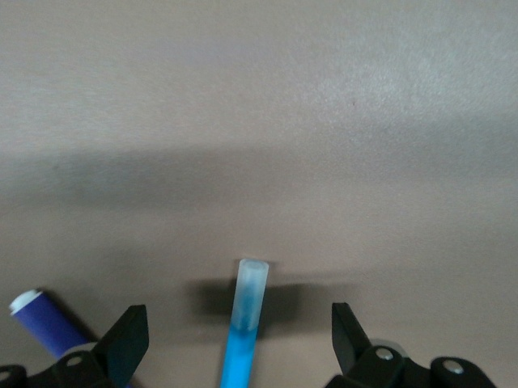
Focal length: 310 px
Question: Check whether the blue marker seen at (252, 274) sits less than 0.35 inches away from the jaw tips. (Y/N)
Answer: N

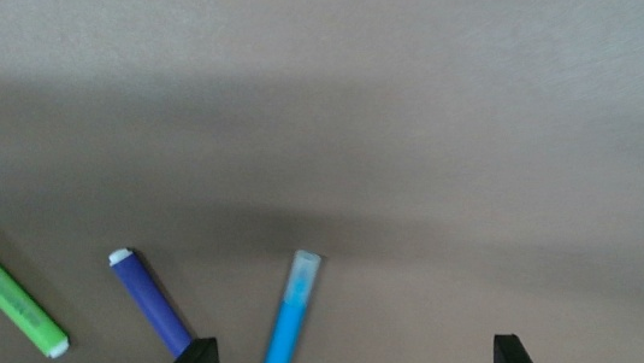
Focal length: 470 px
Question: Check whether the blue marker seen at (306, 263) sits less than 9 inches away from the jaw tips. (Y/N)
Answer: Y

